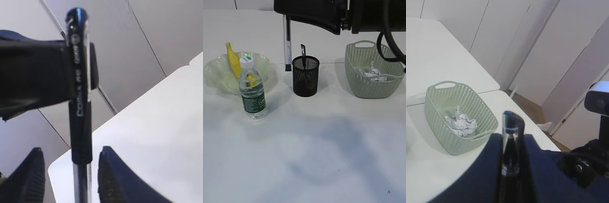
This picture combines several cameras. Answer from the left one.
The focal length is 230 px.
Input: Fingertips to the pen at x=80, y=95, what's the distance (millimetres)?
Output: 42
